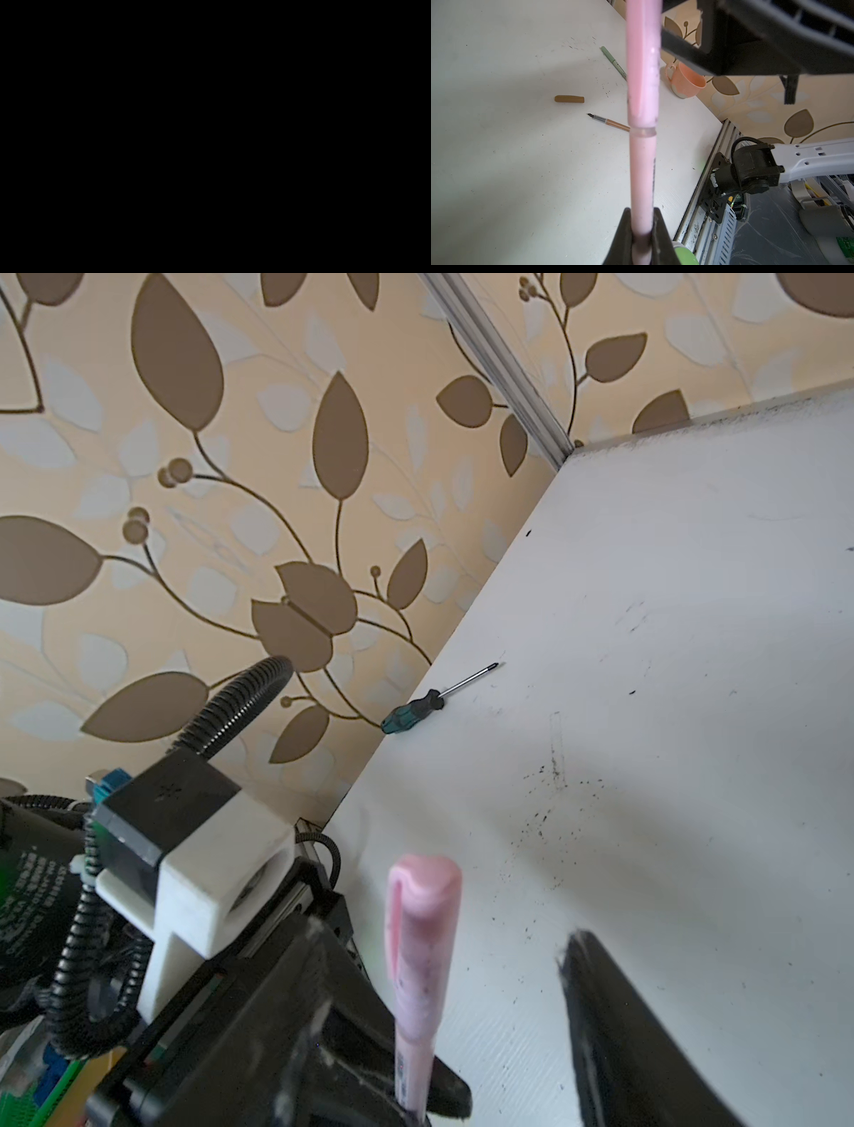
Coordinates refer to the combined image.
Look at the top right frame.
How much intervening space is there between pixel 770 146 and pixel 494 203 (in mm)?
492

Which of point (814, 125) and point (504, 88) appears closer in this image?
point (504, 88)

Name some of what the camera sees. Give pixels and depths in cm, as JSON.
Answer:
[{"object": "pink pen cap", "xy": [643, 68], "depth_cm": 4.8}, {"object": "brown pen", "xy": [611, 123], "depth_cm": 34.3}, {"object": "brown cap", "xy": [569, 98], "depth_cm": 31.9}, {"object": "green pen", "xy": [614, 61], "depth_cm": 44.8}]

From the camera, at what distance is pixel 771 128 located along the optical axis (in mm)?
555

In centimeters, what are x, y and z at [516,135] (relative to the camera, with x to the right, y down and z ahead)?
(-21.5, 0.5, 25.2)

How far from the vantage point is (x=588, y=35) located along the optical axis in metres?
0.464

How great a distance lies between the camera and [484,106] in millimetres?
250

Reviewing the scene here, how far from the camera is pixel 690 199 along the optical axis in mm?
359

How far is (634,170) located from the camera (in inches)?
2.41

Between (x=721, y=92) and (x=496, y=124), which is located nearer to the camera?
(x=496, y=124)

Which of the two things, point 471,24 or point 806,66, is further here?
point 471,24

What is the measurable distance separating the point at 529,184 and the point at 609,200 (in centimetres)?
13.0

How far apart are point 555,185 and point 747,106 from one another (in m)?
0.663

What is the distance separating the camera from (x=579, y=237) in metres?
0.227

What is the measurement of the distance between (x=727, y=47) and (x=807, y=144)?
1.049 feet

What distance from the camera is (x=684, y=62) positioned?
10.1 centimetres

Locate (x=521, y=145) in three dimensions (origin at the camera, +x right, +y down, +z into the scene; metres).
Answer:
(-0.204, 0.022, 0.248)

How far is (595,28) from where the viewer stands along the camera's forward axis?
49.5cm
